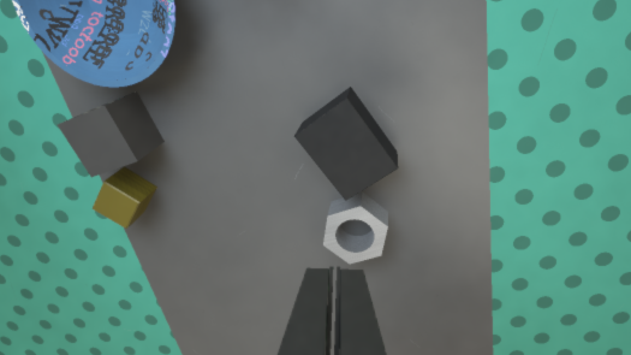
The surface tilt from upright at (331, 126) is 90°.
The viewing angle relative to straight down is 26°.
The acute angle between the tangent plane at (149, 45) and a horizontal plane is 50°.
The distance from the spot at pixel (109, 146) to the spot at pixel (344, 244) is 6.1 inches.
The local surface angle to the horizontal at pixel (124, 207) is 0°.
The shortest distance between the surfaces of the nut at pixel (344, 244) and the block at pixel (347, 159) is 0.4 inches.
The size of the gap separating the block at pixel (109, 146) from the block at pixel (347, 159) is 3.7 inches.
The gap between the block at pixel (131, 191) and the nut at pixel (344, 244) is 4.7 inches.
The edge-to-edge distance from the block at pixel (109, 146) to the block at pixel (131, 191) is 0.3 inches.
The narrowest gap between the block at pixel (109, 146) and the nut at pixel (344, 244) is 4.6 inches.
